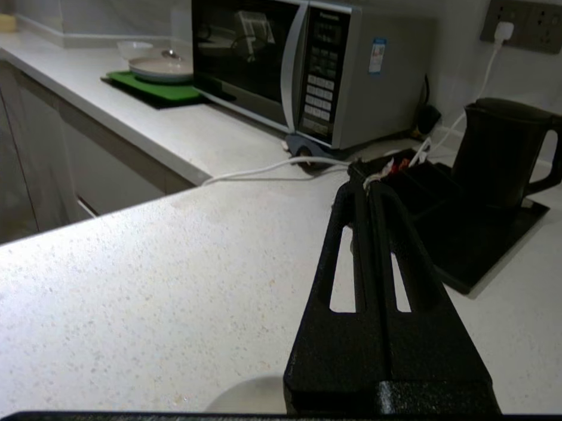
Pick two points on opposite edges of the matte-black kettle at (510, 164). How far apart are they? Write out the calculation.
True span ≈ 17.5 cm
Endpoints: (501, 208), (523, 105)
Span in pixels = √((523 - 501)² + (208 - 105)²) = 105 px
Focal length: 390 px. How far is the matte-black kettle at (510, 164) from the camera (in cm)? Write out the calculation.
Depth = focal length × true span / span in pixels = 390 × 17.5 / 105 = 65.0 cm
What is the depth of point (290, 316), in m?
0.42
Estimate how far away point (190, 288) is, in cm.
43.7
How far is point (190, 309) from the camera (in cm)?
41.1
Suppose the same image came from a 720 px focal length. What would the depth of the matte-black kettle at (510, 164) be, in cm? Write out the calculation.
Depth = focal length × true span / span in pixels = 720 × 17.5 / 105 = 120.0 cm
